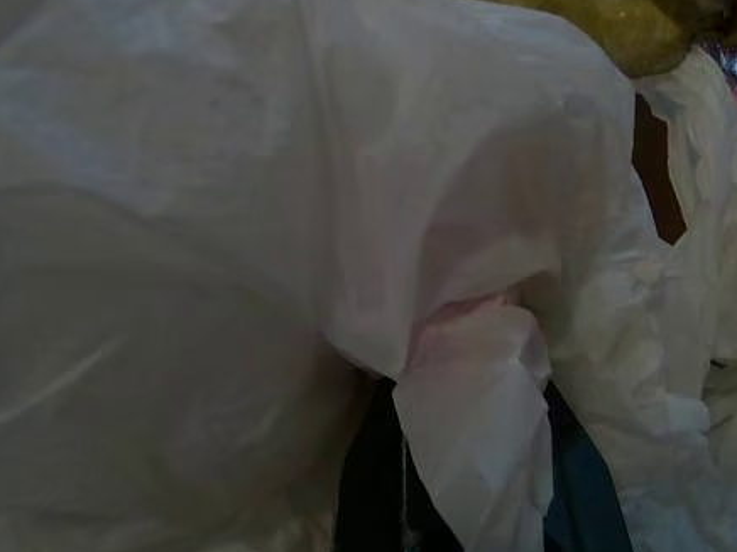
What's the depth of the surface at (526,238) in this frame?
Its depth is about 85 millimetres.
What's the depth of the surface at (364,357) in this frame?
Its depth is about 76 millimetres.
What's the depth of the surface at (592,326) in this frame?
Its depth is about 100 millimetres.
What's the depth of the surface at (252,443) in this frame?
Its depth is about 85 millimetres.
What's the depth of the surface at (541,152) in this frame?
Its depth is about 79 millimetres.
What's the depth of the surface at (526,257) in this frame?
Its depth is about 86 millimetres.
